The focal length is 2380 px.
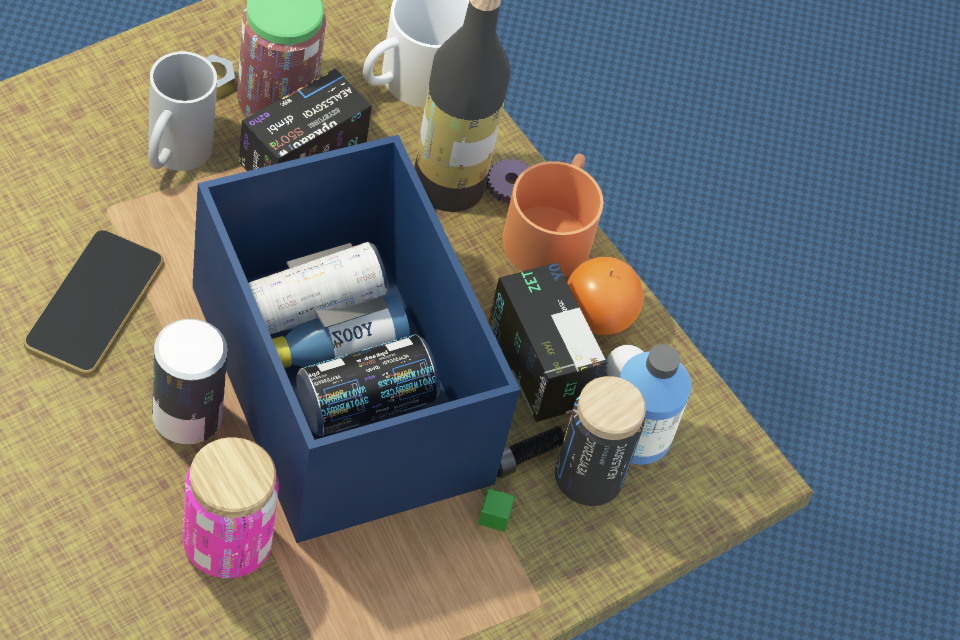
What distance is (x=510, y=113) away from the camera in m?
3.60

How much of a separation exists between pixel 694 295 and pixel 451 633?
1.37 metres

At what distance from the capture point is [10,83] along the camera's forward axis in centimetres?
244.6

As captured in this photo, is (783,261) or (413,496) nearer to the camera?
(413,496)

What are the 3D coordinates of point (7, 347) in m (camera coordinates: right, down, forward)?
(-0.451, 0.026, 2.269)

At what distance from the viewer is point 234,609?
2147 mm

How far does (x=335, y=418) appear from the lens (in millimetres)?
2190

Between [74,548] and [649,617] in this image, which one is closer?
[74,548]

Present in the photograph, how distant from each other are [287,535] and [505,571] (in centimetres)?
20.5

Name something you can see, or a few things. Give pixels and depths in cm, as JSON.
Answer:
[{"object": "bolt", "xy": [529, 449], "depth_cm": 225.4}, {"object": "can", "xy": [189, 381], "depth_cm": 213.9}]

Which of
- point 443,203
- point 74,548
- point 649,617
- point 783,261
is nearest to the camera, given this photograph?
point 74,548

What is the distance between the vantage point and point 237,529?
2082 millimetres

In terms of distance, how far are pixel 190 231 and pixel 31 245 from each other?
157 mm

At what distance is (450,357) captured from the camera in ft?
7.41

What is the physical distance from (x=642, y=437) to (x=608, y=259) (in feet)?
0.64

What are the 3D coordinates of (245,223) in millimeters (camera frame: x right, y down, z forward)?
(-224, -92, 2266)

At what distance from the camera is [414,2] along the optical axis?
2484 millimetres

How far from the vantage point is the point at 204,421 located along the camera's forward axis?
2.20m
